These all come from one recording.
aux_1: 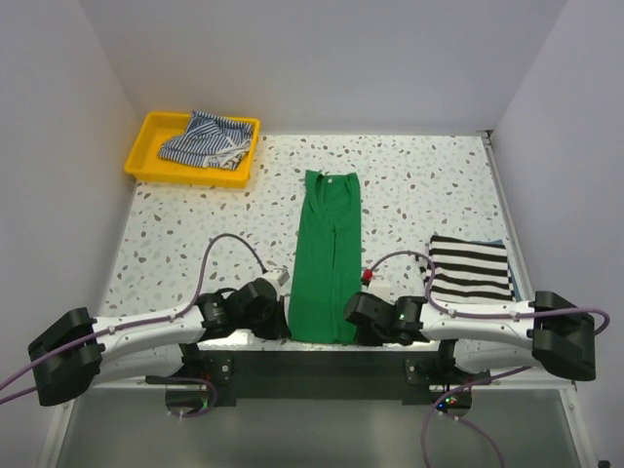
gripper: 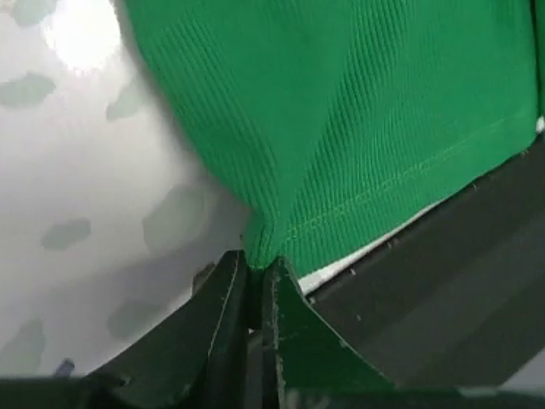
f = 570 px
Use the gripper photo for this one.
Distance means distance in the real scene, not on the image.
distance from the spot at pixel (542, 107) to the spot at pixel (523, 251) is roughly 2.5 inches
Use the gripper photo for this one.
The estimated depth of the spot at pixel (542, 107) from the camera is 7.8 inches.
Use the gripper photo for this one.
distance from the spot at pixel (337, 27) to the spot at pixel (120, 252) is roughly 3.2 inches
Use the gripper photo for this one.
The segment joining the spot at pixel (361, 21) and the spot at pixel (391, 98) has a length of 1.0 inches.
